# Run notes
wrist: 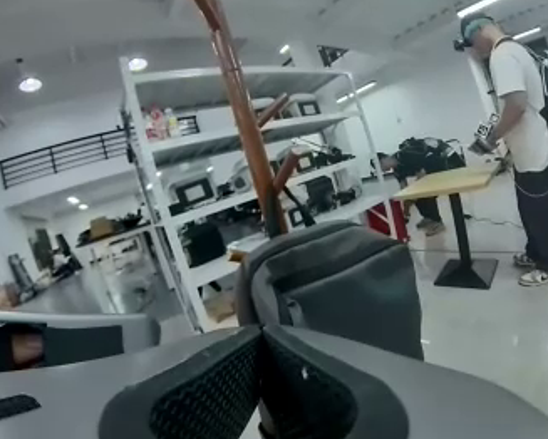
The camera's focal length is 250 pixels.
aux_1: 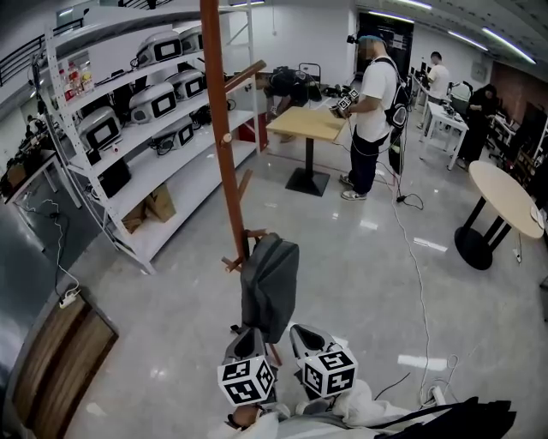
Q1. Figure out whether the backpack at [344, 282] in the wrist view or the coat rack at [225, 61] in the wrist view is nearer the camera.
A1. The backpack

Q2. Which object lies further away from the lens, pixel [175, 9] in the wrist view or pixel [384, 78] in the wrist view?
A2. Pixel [384, 78] in the wrist view

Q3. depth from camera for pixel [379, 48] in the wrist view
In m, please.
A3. 3.43 m

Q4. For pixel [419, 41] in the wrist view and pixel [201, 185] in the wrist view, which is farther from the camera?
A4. Pixel [419, 41] in the wrist view

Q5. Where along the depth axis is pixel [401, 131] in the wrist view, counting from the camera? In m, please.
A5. 4.95 m

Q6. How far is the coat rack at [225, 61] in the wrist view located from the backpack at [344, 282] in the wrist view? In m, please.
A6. 0.36 m

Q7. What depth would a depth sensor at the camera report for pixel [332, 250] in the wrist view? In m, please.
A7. 0.30 m

